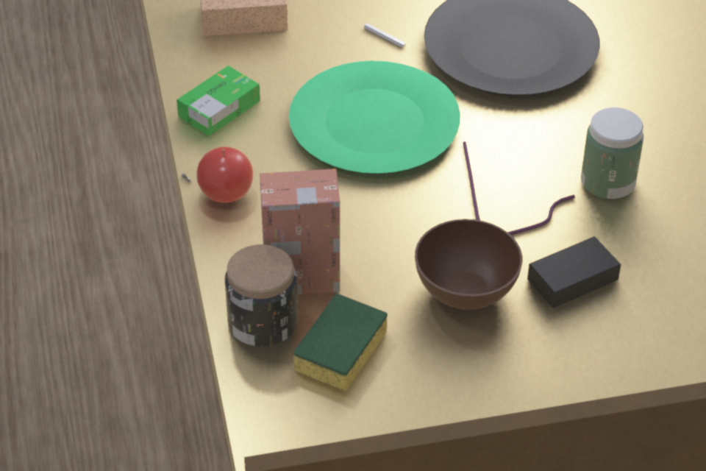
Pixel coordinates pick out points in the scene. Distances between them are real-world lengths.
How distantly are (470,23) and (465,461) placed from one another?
106.4 cm

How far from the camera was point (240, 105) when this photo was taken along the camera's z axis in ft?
7.856

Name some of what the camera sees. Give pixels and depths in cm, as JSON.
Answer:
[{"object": "box", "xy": [218, 100], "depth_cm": 237.8}]

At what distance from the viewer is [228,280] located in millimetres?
2046

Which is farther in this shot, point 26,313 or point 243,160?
point 26,313

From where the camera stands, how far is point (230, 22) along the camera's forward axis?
99.35 inches

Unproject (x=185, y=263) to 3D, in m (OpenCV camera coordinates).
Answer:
(-0.331, 0.056, 3.283)

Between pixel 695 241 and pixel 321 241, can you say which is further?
pixel 695 241

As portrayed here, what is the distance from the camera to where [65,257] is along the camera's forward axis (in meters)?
3.294

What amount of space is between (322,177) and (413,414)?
31.6 centimetres

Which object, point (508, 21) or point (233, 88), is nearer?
point (233, 88)

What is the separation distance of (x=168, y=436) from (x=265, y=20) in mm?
844

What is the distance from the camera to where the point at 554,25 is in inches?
100.39

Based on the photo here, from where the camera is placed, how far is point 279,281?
203.1cm

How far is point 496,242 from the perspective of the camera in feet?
7.124

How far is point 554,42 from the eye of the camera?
2.525 m

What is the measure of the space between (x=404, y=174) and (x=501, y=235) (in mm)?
217

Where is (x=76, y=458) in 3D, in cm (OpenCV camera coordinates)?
(-48.9, 39.6, 294.1)
